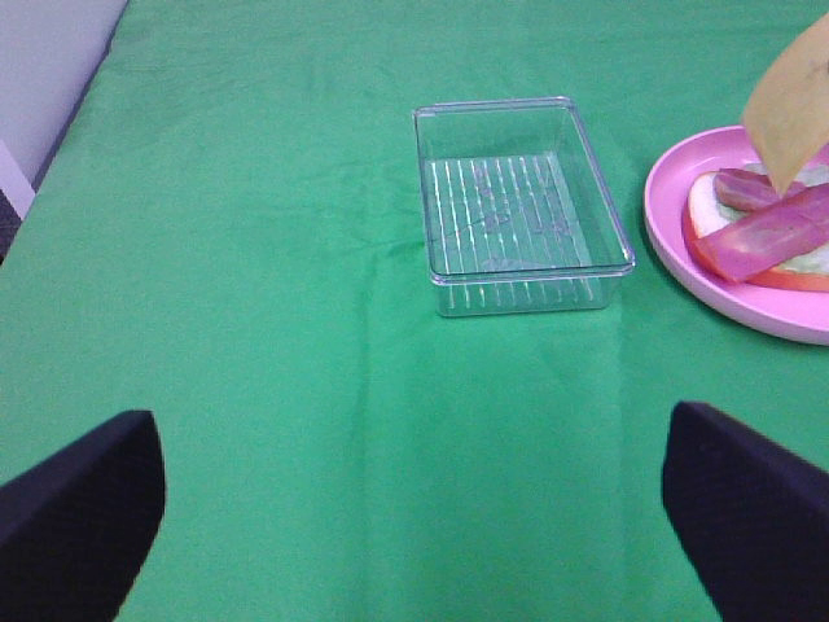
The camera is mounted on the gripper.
Question: What's the forward offset of the plate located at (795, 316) from the fingertips along the tool axis? No need to be exact.
Answer: ~294 millimeters.

Question: Should you shift left or right to be lined up with the plate?
Answer: Right.

